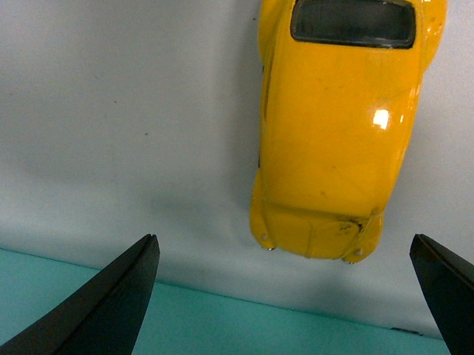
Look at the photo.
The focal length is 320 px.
> Please find the distance between the yellow beetle toy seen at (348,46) and the gripper's fingertips.
60mm in a straight line.
